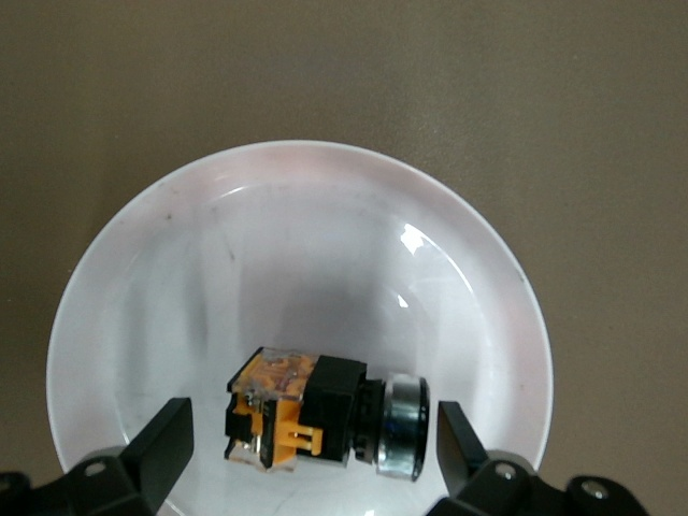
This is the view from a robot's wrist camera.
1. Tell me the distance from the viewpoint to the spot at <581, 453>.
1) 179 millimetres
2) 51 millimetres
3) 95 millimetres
1
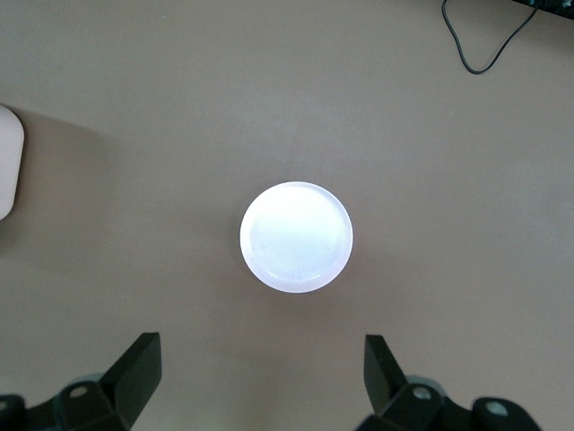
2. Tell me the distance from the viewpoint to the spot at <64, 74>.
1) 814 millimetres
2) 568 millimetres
2
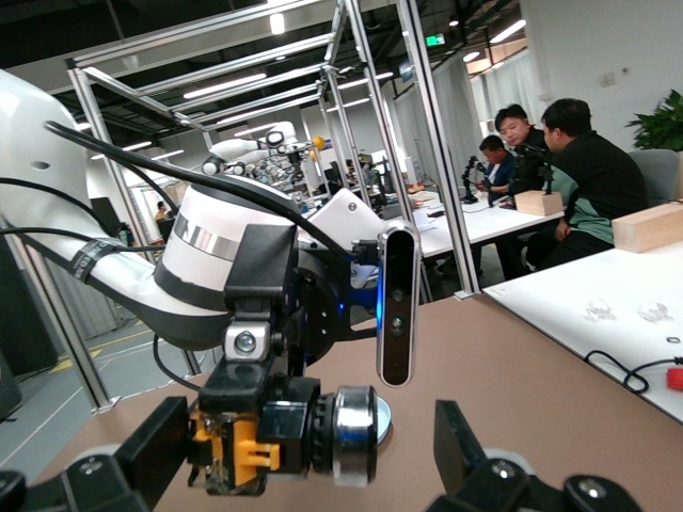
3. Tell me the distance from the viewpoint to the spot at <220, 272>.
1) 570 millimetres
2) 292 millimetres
2
